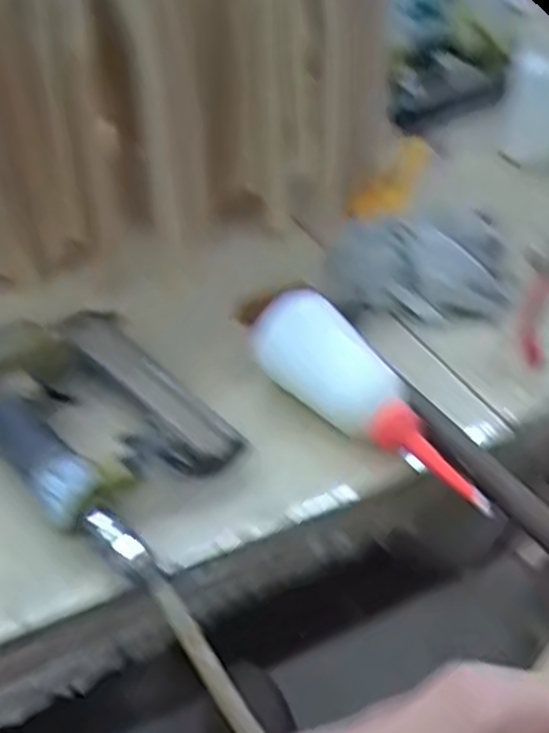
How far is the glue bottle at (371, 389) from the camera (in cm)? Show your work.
Endpoints: (272, 300), (488, 515)
Physical span ≈ 19.7 cm
Span in the image = √((488 - 272)² + (515 - 300)²) = 305 px
Focal length ≈ 810 px
Depth = focal length × physical span / span in the image = 810 × 19.7 / 305 = 52.3 cm
